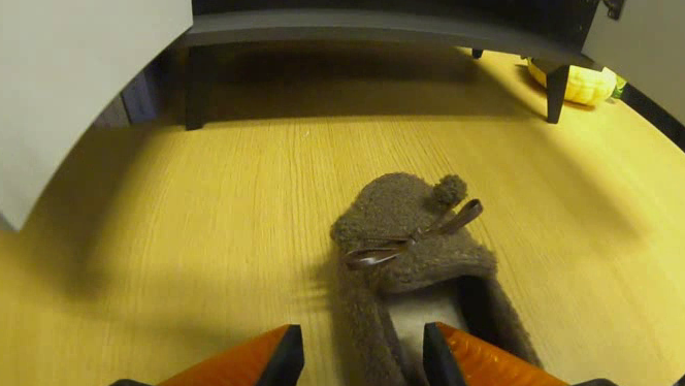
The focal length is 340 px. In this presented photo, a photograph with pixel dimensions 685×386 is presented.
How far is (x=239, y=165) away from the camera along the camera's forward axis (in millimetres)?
296

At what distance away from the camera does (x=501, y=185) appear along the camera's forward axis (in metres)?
0.29

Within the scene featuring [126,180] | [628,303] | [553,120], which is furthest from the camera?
[553,120]

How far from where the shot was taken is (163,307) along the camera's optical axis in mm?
188

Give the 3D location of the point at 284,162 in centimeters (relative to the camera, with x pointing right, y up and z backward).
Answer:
(-5.4, 3.2, -30.2)

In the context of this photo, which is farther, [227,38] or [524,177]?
[524,177]

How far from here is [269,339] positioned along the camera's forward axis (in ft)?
0.42

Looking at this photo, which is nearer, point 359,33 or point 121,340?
point 121,340

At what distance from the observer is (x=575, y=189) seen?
29.0 cm

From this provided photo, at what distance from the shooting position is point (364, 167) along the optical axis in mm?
301

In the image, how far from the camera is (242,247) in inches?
9.10

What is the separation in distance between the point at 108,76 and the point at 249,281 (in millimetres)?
169

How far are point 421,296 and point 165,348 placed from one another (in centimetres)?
16.6

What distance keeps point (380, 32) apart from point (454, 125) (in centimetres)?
16.2

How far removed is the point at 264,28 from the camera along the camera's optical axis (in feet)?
0.79

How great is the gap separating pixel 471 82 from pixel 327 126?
10.86 inches

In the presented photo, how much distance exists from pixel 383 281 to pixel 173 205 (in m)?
0.19

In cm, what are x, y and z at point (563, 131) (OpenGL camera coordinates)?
(30.9, 9.5, -38.0)

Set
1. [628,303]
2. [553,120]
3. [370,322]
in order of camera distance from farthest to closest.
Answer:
[553,120]
[628,303]
[370,322]

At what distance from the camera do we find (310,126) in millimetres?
346

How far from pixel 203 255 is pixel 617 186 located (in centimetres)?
44.3

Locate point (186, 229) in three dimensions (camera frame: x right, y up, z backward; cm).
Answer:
(-12.4, -3.4, -23.9)

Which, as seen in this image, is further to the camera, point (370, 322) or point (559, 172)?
point (559, 172)
